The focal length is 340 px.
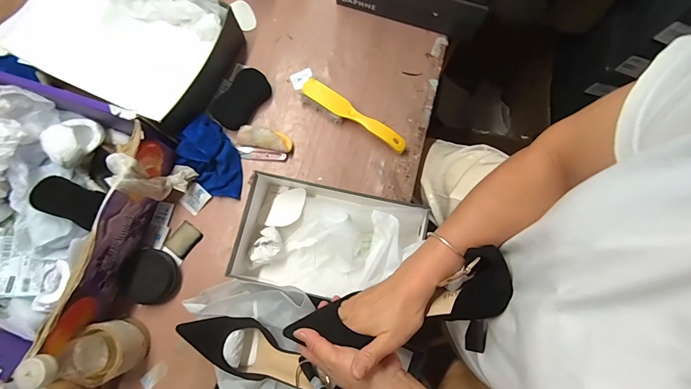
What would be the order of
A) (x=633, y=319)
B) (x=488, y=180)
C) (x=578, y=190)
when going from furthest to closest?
(x=488, y=180) > (x=578, y=190) > (x=633, y=319)

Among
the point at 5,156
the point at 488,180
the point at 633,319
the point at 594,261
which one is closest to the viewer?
the point at 633,319

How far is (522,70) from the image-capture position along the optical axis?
111.2 cm

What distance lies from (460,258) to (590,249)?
0.476 ft

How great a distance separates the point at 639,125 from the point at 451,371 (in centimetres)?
57.8

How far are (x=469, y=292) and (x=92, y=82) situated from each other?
2.478 feet

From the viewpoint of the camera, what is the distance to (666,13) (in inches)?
23.12

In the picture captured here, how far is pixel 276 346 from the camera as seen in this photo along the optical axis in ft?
1.779

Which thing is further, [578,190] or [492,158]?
[492,158]

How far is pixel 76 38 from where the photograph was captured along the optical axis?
64.1 cm

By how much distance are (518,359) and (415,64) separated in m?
0.576

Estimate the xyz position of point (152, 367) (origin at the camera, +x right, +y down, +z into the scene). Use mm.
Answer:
(-330, 295, 588)

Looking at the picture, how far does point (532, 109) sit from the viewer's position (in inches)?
47.84

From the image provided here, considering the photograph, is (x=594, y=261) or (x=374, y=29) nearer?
(x=594, y=261)

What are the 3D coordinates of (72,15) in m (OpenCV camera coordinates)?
(-0.504, -0.331, 0.635)

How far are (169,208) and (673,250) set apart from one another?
2.256ft

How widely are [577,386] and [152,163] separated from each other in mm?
644

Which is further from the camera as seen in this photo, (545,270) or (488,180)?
(488,180)

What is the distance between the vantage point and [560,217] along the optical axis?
0.282 metres

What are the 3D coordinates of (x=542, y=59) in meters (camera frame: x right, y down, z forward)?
(0.604, -0.413, 1.052)

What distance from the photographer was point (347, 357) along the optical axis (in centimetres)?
37.4

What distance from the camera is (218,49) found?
69.0 centimetres

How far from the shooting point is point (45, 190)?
1.811 ft
